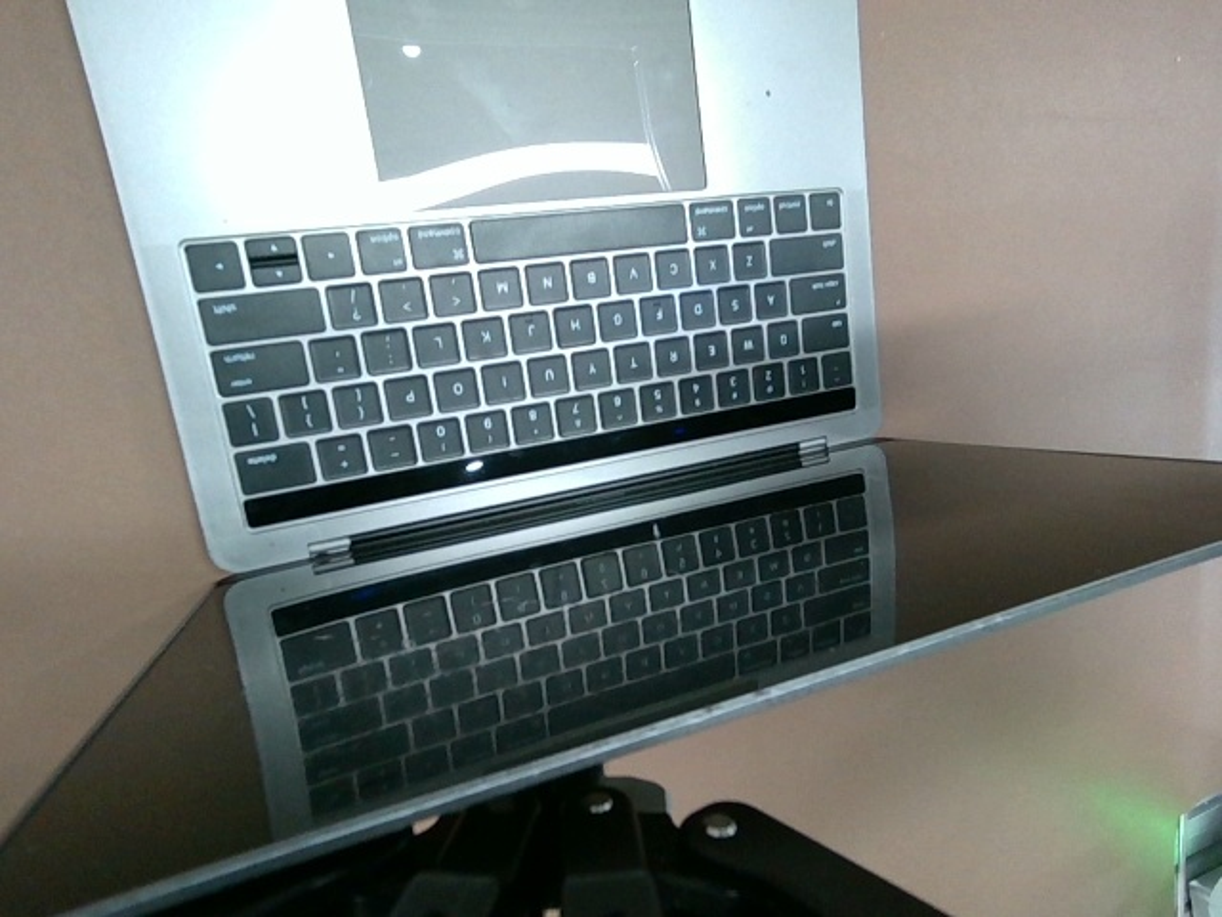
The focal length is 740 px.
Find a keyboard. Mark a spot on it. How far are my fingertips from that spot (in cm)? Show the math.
Where the fingertips would meet: at (570, 746), depth ≈ 16.4 cm
Keyboard: at (430, 677), depth ≈ 15.9 cm
Forward = object depth - fingertip depth = 15.9 - 16.4 = -0.5 cm
Right of the fingertips ≈ -3.0 cm
Down from the fingertips ≈ -1.7 cm
Distance = sqrt(forward^2 + right^2 + down^2) = sqrt((-0.5)^2 + (-3.0)^2 + (-1.7)^2) = 3.5 cm
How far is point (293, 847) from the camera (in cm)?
10.1
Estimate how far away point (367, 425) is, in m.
0.286
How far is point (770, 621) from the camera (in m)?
0.162
